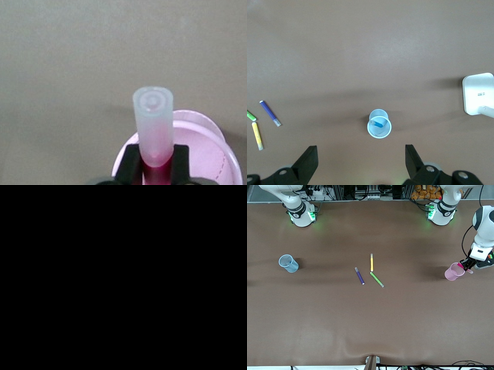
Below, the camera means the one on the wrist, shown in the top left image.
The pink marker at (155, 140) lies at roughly 0.143 m from the camera.
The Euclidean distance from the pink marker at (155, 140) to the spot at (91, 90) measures 0.207 m.
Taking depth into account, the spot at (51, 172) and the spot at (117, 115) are 0.087 m apart.
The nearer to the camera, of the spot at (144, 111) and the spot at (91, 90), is the spot at (144, 111).
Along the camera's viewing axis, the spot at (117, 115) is 0.339 m out.
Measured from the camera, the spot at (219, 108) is 0.315 m away.
